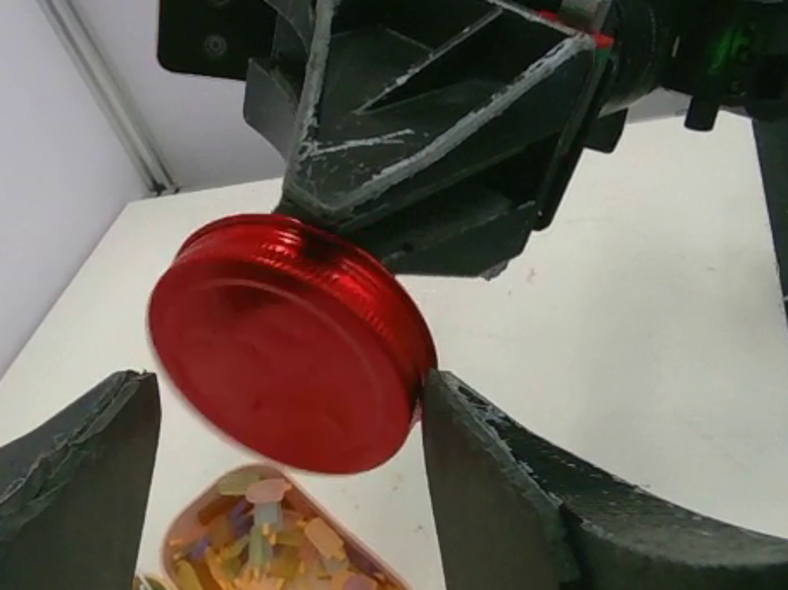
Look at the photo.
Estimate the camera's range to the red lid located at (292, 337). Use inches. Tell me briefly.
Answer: Roughly 5.7 in.
